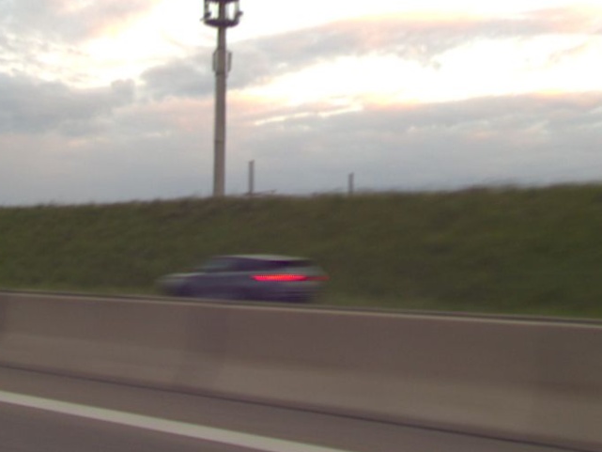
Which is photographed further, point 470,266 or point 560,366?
point 470,266

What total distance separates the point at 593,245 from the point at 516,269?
2.43 meters

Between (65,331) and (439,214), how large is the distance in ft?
89.2

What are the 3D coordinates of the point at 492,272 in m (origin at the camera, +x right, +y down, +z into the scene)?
(6.18, 1.44, 31.15)

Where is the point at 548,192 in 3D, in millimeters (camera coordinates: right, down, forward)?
(8952, -1190, 34872)

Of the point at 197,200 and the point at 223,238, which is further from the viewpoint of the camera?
the point at 197,200

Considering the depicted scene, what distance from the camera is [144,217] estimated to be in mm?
46699

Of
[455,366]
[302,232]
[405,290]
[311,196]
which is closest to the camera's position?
[455,366]

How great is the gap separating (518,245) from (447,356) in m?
25.3

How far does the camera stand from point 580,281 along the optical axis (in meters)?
29.0

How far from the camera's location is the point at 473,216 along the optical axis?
35.0m

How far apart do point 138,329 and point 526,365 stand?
4.04m

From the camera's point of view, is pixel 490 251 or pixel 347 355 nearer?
pixel 347 355

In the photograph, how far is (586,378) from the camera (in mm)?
6674

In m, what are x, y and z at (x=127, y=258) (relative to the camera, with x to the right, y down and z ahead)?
(-8.04, 1.46, 42.59)

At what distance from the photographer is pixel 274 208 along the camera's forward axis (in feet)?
138

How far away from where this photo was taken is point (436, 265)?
32524mm

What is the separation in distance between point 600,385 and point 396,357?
63.2 inches

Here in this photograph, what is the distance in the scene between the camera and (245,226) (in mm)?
41430

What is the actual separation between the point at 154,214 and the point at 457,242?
18308 millimetres

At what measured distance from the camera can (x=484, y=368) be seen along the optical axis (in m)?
7.04

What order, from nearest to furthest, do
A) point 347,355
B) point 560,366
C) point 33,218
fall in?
1. point 560,366
2. point 347,355
3. point 33,218

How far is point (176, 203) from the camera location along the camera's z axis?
46800 mm
